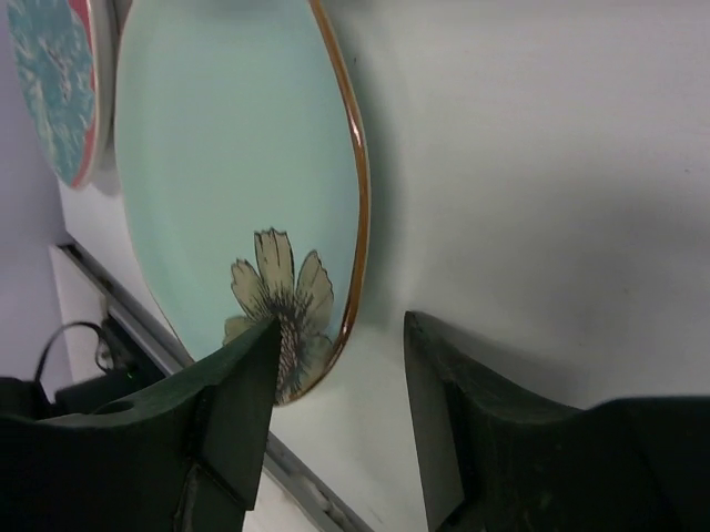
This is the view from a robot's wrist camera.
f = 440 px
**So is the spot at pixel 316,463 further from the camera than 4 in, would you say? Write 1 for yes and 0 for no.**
1

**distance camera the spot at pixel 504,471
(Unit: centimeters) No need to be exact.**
5 cm

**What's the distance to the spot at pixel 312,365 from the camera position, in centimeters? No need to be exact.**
17 cm

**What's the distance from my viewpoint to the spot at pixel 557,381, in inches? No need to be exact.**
5 in

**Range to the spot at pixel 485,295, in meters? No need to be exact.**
0.13 m

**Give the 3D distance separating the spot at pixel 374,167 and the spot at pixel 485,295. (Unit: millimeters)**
56 mm

